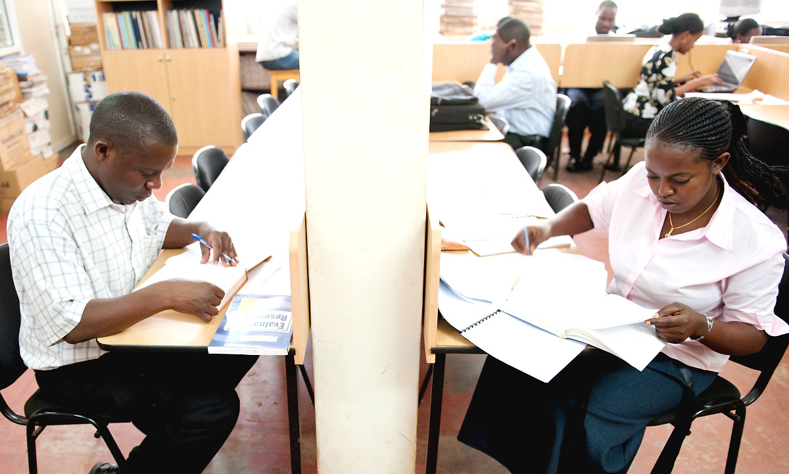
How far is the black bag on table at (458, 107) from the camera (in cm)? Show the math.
Opposite edges: (430, 108), (484, 108)
Real span ≈ 31.7 cm
Span in the image = 484 - 430 = 54 px
Focal length ≈ 580 px
Depth = focal length * real span / span in the image = 580 * 31.7 / 54 = 340.5 cm
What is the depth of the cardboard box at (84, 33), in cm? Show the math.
Opposite edges: (69, 36), (97, 36)
Real span ≈ 26.6 cm
Span in the image = 97 - 69 = 28 px
Depth = focal length * real span / span in the image = 580 * 26.6 / 28 = 551.0 cm
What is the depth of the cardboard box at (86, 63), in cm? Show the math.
Opposite edges: (71, 64), (101, 62)
Real span ≈ 28.9 cm
Span in the image = sqrt((101 - 71)^2 + (64 - 62)^2) = 30 px
Depth = focal length * real span / span in the image = 580 * 28.9 / 30 = 558.7 cm
